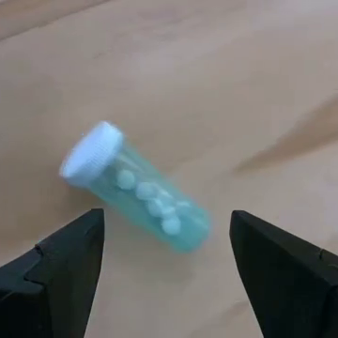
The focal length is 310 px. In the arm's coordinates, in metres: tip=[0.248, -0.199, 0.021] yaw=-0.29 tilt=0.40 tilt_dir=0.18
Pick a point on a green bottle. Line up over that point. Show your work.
Green bottle: pixel (139, 202)
Spot straight below the gripper: (148, 206)
Error right in the image ≈ -0.004 m
Error up in the image ≈ 0.002 m
Image right, in the arm's axes = (cos(yaw), sin(yaw)) = (cos(-0.29), sin(-0.29)) = (0.958, -0.286)
Image up, in the arm's axes = (-sin(yaw), cos(yaw)) = (0.286, 0.958)
Move = error right × image right + error up × image up = -0.004 × (0.958, -0.286) + 0.002 × (0.286, 0.958) = (-0.003, 0.003) m
New position = tip + move = (0.248, -0.199) + (-0.003, 0.003) = (0.245, -0.196) m
Length of the move = √((-0.003)² + 0.003²) = 0.004 m
Lined up already (within 0.02 m)? 0.004 < 0.02, so yes
